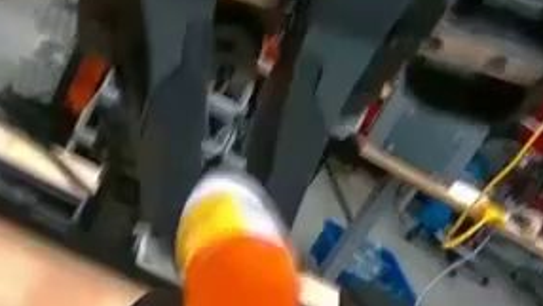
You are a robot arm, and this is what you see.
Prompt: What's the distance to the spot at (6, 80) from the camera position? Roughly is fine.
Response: 2.7 m.

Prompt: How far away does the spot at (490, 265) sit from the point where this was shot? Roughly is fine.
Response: 4.4 m.

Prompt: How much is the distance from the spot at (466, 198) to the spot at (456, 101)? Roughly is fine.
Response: 2.1 m.

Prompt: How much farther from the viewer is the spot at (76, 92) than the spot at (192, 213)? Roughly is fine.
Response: 2.3 m.

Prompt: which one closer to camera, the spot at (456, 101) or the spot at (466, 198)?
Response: The spot at (456, 101).

